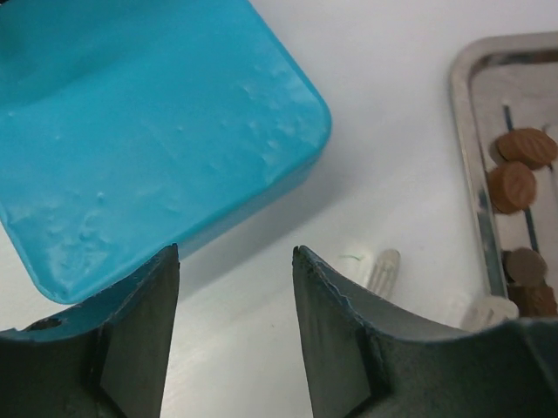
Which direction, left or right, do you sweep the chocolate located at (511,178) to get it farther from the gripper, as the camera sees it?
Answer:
right
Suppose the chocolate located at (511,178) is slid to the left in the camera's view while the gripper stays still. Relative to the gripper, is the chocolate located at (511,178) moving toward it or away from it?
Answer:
toward it
